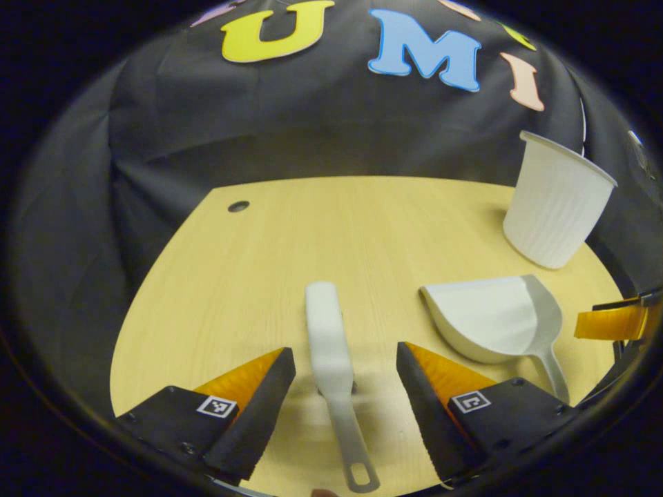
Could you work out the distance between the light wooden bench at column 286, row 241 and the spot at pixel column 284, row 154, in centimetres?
26.6 cm.
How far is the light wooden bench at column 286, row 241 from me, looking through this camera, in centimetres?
39.4 cm.
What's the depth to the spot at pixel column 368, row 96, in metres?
0.362 m.
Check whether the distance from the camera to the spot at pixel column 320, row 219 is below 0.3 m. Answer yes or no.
No.
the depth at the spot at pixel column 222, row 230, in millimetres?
436 mm.
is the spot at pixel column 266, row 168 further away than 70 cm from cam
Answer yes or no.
No.
